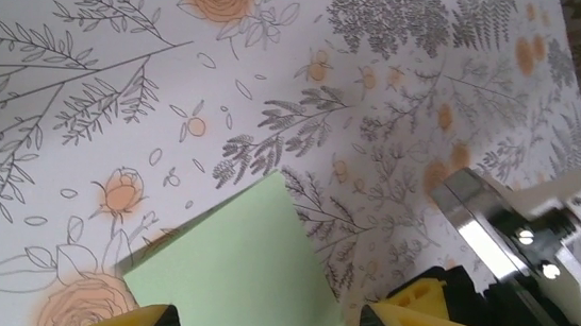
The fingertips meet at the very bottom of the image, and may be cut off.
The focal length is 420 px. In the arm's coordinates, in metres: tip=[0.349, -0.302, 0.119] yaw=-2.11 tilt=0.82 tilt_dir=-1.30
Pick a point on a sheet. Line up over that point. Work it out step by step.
Sheet: pixel (122, 69)
Going straight down, the gripper lands at: (126, 275)
Offset right in the picture ~ -0.005 m
Offset up in the picture ~ 0.089 m
Picture right, in the arm's axes = (cos(yaw), sin(yaw)) = (cos(-2.11), sin(-2.11)) = (-0.513, -0.858)
Picture up, in the arm's axes = (-sin(yaw), cos(yaw)) = (0.858, -0.513)
Move = offset right * picture right + offset up * picture up = -0.005 * (-0.513, -0.858) + 0.089 * (0.858, -0.513) = (0.079, -0.041) m
Goal = tip + move = (0.349, -0.302) + (0.079, -0.041) = (0.428, -0.343) m
Length of the move = sqrt(0.079**2 + (-0.041)**2) = 0.089 m
Lined up before the move (within 0.02 m)? 0.089 >= 0.02, so no
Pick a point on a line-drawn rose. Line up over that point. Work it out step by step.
Line-drawn rose: pixel (99, 297)
Going straight down, the gripper lands at: (126, 275)
Offset right in the picture ~ -0.010 m
Offset up in the picture ~ -0.008 m
Picture right, in the arm's axes = (cos(yaw), sin(yaw)) = (cos(-2.11), sin(-2.11)) = (-0.513, -0.858)
Picture up, in the arm's axes = (-sin(yaw), cos(yaw)) = (0.858, -0.513)
Move = offset right * picture right + offset up * picture up = -0.010 * (-0.513, -0.858) + (-0.008) * (0.858, -0.513) = (-0.002, 0.013) m
Goal = tip + move = (0.349, -0.302) + (-0.002, 0.013) = (0.347, -0.289) m
Length of the move = sqrt((-0.002)**2 + 0.013**2) = 0.013 m
Lined up before the move (within 0.02 m)? 0.013 < 0.02, so yes
